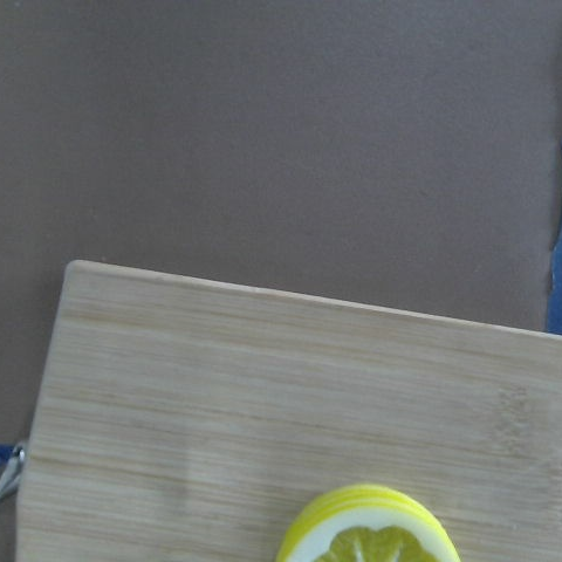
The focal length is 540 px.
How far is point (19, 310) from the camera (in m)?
0.20
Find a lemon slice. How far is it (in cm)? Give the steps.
Position in the image: (363, 521)
Opposite edges: (293, 523), (438, 523)
Size in the image = 438 - 293 = 145 px
Real size: about 4.5 cm
Depth = focal length * real size / size in the image = 540 * 4.5 / 145 = 16.8 cm
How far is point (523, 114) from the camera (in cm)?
21.1
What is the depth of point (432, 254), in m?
0.20
